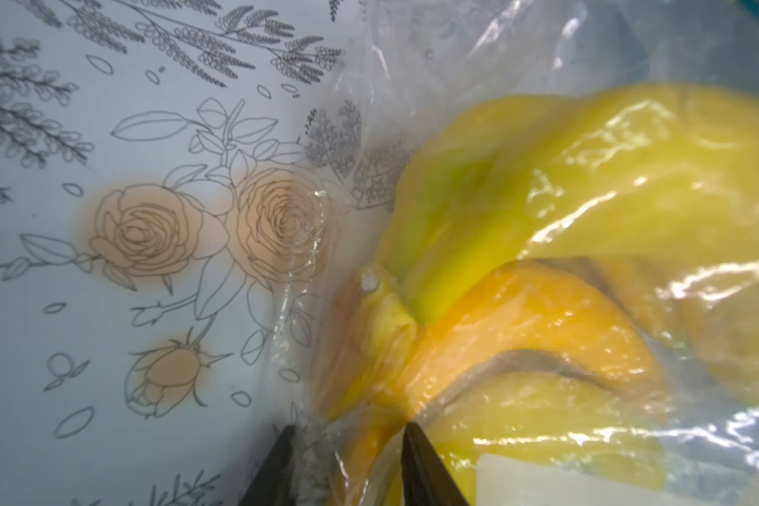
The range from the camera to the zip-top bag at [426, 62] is 0.151 m.
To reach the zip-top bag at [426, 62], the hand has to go right.
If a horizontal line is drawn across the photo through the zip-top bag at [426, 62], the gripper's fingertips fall below it.
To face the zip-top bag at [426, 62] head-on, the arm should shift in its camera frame up.
